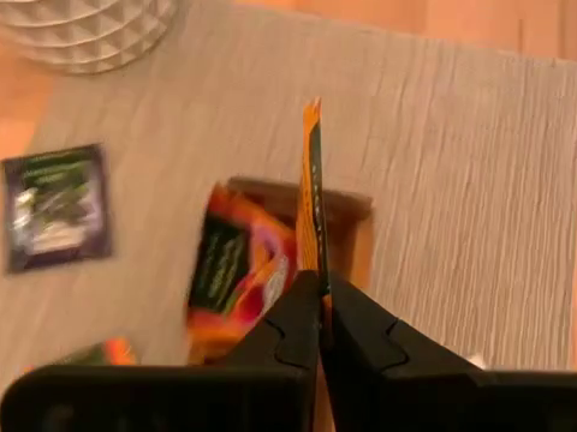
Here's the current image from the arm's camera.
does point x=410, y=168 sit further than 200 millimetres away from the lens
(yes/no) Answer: Yes
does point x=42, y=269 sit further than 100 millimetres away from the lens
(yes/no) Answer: Yes
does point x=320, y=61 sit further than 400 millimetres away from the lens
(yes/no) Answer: No
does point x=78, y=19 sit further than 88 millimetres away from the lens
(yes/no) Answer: Yes
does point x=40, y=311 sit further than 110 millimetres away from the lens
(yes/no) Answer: Yes
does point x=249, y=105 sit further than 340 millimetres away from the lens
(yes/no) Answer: No
